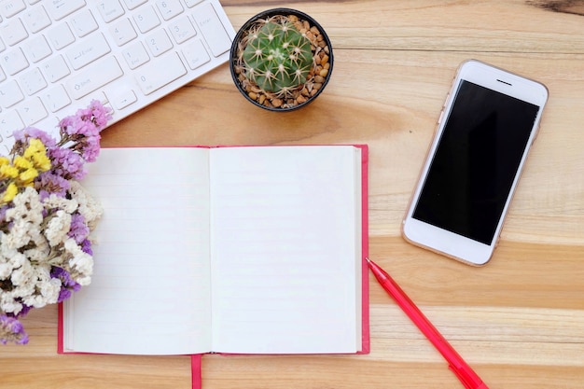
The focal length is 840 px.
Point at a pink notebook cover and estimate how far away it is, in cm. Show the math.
Position in the image: (365, 276)
Opposite edges: (57, 352), (368, 243)
Apparent size = sqrt((368 - 57)^2 + (352 - 243)^2) = 330 px
True size: about 23.7 cm
Depth = focal length * true size / apparent size = 840 * 23.7 / 330 = 60.3 cm
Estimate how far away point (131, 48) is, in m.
0.592
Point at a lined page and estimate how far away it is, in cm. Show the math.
Position in the image: (146, 257)
Opposite edges: (134, 352), (160, 148)
Apparent size = sqrt((160 - 134)^2 + (352 - 148)^2) = 206 px
True size: about 14.6 cm
Depth = focal length * true size / apparent size = 840 * 14.6 / 206 = 59.5 cm
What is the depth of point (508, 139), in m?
0.601
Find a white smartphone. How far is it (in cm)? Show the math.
Position in the image: (475, 162)
Opposite edges: (443, 254), (507, 73)
Apparent size = sqrt((507 - 443)^2 + (254 - 73)^2) = 192 px
True size: about 13.8 cm
Depth = focal length * true size / apparent size = 840 * 13.8 / 192 = 60.4 cm
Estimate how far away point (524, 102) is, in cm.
60.3
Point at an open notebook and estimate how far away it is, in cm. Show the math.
Position in the image: (227, 252)
Opposite edges: (62, 305), (367, 235)
Apparent size = sqrt((367 - 62)^2 + (305 - 235)^2) = 313 px
True size: about 22.3 cm
Depth = focal length * true size / apparent size = 840 * 22.3 / 313 = 59.8 cm
